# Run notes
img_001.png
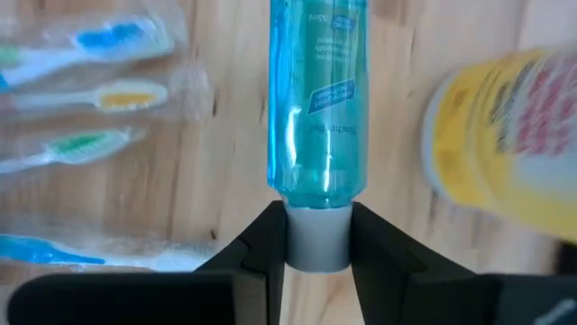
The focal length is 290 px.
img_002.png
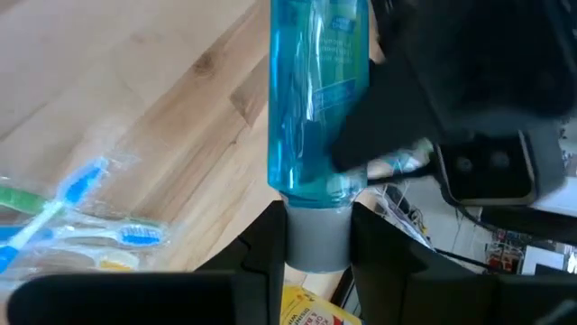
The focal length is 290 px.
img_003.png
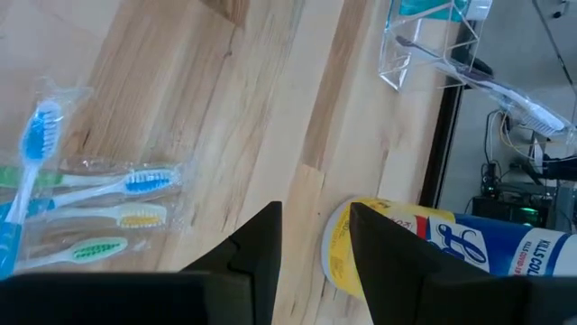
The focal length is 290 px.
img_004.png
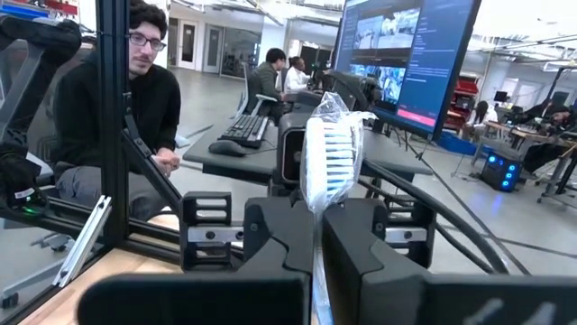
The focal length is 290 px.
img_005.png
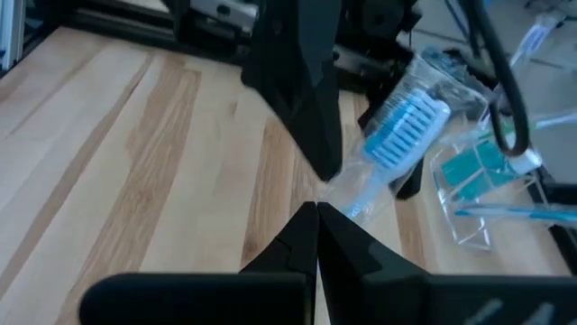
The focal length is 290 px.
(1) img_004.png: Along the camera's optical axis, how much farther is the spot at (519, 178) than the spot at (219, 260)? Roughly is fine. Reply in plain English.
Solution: Roughly 399 centimetres.
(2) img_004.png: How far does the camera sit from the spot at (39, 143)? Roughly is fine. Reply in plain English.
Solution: Looks like 118 centimetres.
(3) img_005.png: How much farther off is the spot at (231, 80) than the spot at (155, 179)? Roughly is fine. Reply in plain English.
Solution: 12 centimetres behind.
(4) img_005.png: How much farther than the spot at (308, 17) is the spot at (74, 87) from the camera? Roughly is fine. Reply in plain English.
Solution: Looks like 24 centimetres.
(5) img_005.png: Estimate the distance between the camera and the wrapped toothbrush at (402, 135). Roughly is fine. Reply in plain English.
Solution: I'd estimate 14 centimetres.
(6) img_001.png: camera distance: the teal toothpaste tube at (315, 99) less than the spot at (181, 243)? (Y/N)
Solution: Y
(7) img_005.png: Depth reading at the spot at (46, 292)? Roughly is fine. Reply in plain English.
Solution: Estimated at 24 centimetres.
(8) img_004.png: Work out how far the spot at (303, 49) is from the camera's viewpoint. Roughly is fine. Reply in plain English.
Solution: Somewhere near 472 centimetres.
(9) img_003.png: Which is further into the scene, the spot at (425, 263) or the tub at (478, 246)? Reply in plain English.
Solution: The more distant is the tub at (478, 246).
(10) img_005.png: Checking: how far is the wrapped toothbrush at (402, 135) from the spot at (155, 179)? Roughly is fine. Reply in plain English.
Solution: Around 27 centimetres, point to point.
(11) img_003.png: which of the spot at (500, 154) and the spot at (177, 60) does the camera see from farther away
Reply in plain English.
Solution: The spot at (500, 154) is further.
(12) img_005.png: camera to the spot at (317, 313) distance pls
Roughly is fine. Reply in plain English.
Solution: Its depth is about 27 centimetres.
